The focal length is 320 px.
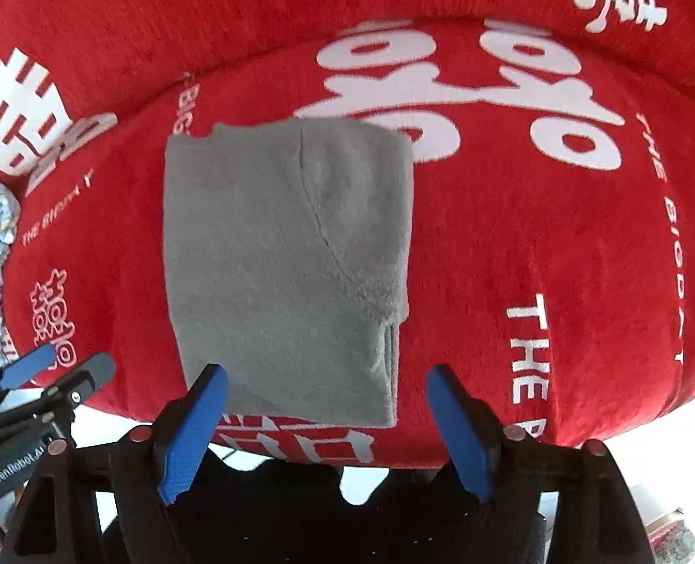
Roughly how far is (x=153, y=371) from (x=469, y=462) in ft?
1.29

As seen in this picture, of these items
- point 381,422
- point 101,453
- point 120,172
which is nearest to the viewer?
point 101,453

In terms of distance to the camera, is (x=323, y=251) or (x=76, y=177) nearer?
(x=323, y=251)

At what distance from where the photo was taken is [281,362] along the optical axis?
25.5cm

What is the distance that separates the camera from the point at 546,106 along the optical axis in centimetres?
25.6

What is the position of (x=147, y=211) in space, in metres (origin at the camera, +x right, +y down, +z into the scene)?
(-0.256, -0.093, 0.345)

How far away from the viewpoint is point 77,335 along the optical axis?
374 mm

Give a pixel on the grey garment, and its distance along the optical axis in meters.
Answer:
[282,263], 0.251 meters

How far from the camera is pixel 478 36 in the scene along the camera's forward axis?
0.28m

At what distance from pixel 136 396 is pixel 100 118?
1.595 feet

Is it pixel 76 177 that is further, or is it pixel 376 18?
pixel 76 177

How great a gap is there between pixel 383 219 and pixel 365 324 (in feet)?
0.27

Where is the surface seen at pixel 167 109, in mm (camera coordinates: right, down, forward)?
(-253, -250, 355)

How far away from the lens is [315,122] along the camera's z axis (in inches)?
10.22

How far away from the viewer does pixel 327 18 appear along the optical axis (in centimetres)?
27.0

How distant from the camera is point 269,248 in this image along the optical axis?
253 millimetres

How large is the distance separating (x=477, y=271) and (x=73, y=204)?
0.60 meters

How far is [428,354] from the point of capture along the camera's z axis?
0.27 m
